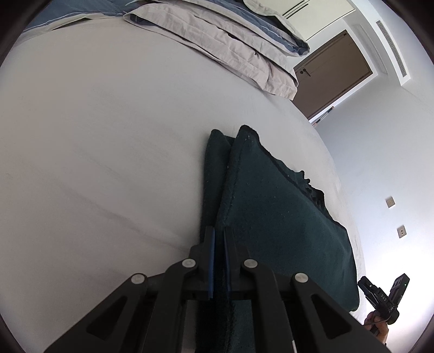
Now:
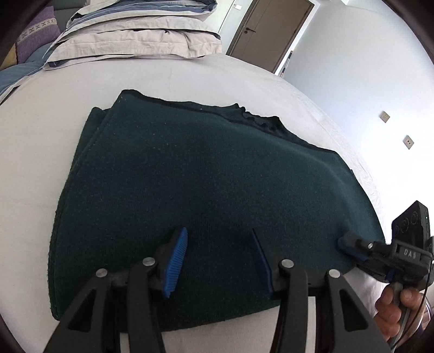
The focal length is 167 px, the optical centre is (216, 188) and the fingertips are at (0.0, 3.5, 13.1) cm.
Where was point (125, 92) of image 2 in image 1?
[249, 130]
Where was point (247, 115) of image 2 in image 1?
[307, 186]
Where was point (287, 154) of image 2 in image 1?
[327, 233]
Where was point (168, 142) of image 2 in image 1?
[281, 212]
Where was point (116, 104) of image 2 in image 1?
[242, 142]
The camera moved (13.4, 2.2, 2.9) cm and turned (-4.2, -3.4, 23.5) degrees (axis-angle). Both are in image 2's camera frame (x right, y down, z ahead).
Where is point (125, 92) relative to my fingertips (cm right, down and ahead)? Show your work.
Same point in image 1: (249, 130)
Lens distortion: too large to triangulate
Depth ≈ 17.5 cm
Right of the camera ≈ -12.4 cm
Down from the camera ≈ -13.0 cm
From the fingertips = (right, down, depth) − fingertips = (-12.4, -13.0, 17.5) − (0.0, 3.5, 13.1) = (-12.4, -16.5, 4.4) cm
Would the fingertips close on that exact spot? no
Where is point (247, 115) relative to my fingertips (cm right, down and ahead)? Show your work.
Same point in image 1: (307, 186)
Lens distortion: too large to triangulate
Depth ≈ 27.3 cm
Right of the camera ≈ 5.4 cm
Down from the camera ≈ -12.8 cm
From the fingertips = (right, down, depth) − fingertips = (5.4, -12.8, 27.3) − (0.0, 3.5, 13.1) = (5.4, -16.3, 14.2) cm
Would the fingertips close on that exact spot? no
